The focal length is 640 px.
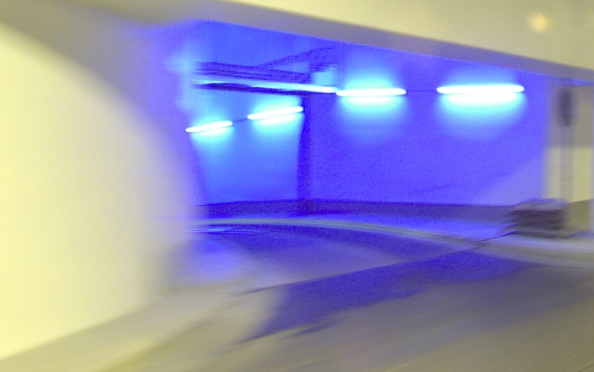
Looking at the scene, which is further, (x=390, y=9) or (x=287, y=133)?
(x=287, y=133)

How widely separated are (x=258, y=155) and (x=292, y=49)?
3.73 meters

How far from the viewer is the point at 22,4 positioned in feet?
13.9

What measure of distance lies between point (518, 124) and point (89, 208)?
8068 mm

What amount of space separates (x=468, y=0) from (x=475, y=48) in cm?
57

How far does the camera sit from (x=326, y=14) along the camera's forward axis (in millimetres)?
5111

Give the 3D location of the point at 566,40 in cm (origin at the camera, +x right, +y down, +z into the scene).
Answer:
(336, -173, 757)

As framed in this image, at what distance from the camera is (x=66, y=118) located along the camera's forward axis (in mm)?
4649

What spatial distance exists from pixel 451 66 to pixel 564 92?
2.78m

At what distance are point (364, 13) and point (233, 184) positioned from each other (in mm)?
11356

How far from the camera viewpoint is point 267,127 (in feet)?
50.5

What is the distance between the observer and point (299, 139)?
14631mm

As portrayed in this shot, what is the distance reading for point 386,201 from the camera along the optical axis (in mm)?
12924

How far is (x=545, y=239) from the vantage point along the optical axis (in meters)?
8.94

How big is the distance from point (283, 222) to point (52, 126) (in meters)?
9.20

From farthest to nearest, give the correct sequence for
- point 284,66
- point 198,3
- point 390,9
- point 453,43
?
point 284,66, point 453,43, point 390,9, point 198,3

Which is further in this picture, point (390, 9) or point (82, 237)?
point (390, 9)

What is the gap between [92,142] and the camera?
4904 millimetres

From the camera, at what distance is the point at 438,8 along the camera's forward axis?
5.96 meters

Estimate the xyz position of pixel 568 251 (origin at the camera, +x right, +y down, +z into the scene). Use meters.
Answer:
(3.68, 0.85, 8.43)

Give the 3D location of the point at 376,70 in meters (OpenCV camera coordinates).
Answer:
(1.65, -2.28, 12.90)

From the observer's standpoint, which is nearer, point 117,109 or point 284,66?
point 117,109

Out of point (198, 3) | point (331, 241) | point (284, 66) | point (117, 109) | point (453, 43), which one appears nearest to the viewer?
point (198, 3)
